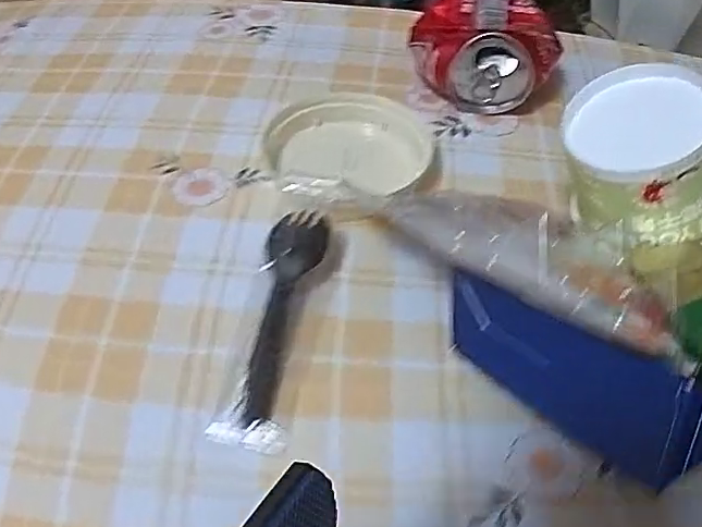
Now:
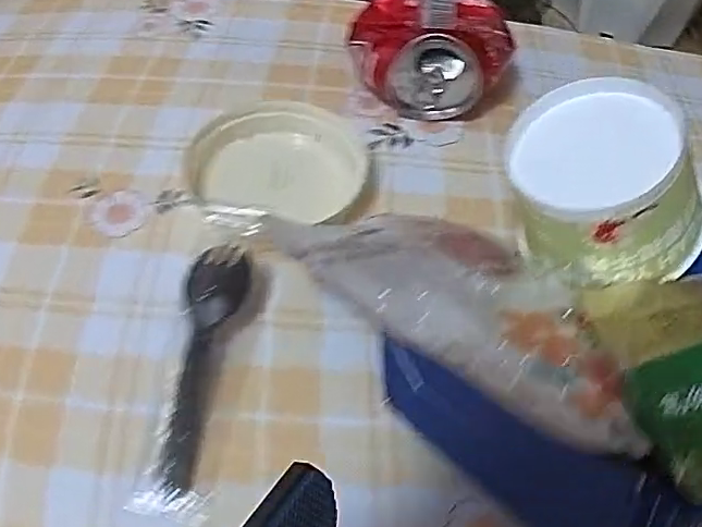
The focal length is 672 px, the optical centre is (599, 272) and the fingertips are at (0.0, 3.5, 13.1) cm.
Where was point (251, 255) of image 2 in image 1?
[329, 220]
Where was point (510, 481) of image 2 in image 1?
[569, 411]
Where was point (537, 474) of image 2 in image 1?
[594, 400]
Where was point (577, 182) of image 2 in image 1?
[626, 151]
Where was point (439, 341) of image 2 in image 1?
[506, 277]
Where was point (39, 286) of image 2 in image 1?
[123, 247]
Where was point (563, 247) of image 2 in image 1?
[614, 209]
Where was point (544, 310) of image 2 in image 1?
[598, 264]
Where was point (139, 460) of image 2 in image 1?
[220, 395]
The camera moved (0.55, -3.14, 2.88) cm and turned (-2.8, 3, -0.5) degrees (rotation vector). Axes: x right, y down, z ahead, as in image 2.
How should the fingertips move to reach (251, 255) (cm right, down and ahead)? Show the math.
Same point in image 1: (329, 220)
Lens distortion: large, but it has little effect on this depth
Corrected for the turn = (329, 220) rotated by (2.8, -3, 0.5) degrees = (286, 183)
Parallax in y = 183 - 255 = -72 px
Pixels from centre = 183 - 272 = -89 px
Depth = (focal length × move down - pixels from centre × move ahead) / parallax = (672 × (-3.14) - (-89) × 2.88) / (-72) = (-2110.08 - (-256.32)) / (-72) = -1853.76 / (-72) = 25.7 cm
Right of the camera ≈ -14.7 cm
Down from the camera ≈ -0.7 cm
Offset = (right, down, depth) - fingertips = (-14.7, -0.7, 25.7) - (0.0, 3.5, 13.1) = (-14.7, -4.2, 12.6) cm
Would the fingertips close on that exact spot? no
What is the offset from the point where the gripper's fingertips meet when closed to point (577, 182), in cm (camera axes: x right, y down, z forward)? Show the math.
Same point in image 1: (626, 151)
Lens distortion: small
Corrected for the turn = (626, 151) rotated by (2.8, -3, 0.5) degrees = (592, 117)
Parallax in y = 117 - 182 = -65 px
Pixels from centre = 117 - 272 = -155 px
Depth = (focal length × move down - pixels from centre × move ahead) / parallax = (672 × (-3.14) - (-155) × 2.88) / (-65) = (-2110.08 - (-446.4)) / (-65) = -1663.68 / (-65) = 25.6 cm
Right of the camera = (x - centre x) × depth / focal length = (577 - 599) × 25.6 / 672 = -0.8 cm
Down from the camera = (y - centre y) × depth / focal length = (182 - 272) × 25.6 / 672 = -3.4 cm
Offset = (right, down, depth) - fingertips = (-0.8, -3.4, 25.6) - (0.0, 3.5, 13.1) = (-0.8, -6.9, 12.5) cm
Would the fingertips close on that exact spot? no
